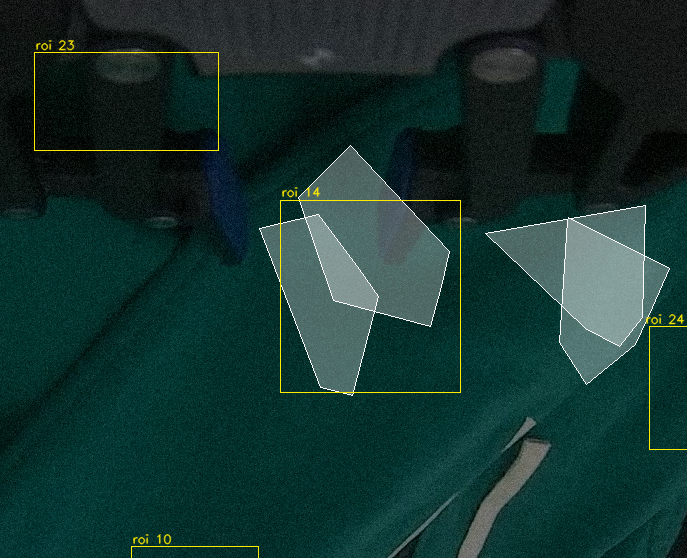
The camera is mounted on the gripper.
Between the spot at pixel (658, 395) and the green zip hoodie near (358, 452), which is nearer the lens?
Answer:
the green zip hoodie near (358, 452)
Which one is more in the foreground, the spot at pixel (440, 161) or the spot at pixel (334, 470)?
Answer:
the spot at pixel (440, 161)
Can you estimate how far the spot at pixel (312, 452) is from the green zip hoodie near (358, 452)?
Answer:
0.6 inches
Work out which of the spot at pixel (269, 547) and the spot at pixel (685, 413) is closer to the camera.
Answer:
the spot at pixel (269, 547)
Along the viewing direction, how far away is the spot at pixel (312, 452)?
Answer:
7.9 inches
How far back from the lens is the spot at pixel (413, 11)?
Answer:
2.2 inches
